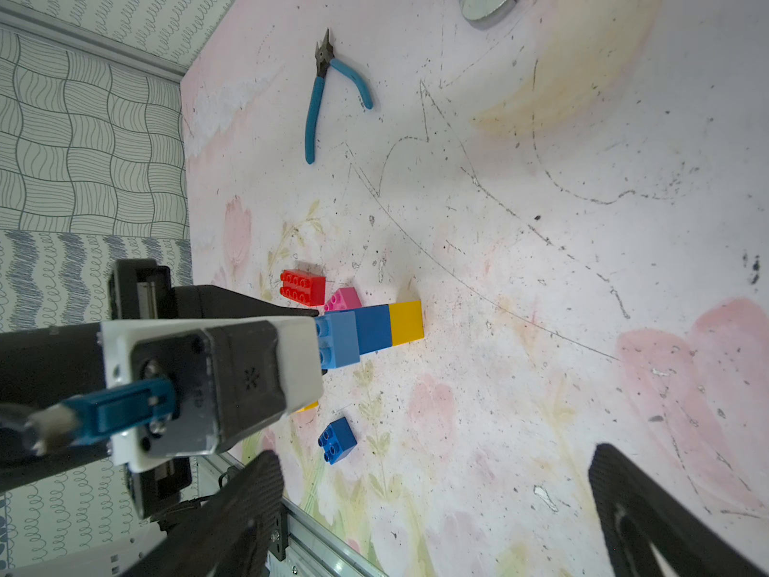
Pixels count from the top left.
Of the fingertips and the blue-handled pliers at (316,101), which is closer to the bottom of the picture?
the fingertips
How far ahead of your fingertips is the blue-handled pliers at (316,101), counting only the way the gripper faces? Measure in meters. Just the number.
0.346
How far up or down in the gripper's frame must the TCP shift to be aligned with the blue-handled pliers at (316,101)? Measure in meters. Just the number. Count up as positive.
0.095
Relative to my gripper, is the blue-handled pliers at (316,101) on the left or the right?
left
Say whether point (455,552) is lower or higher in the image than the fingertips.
lower
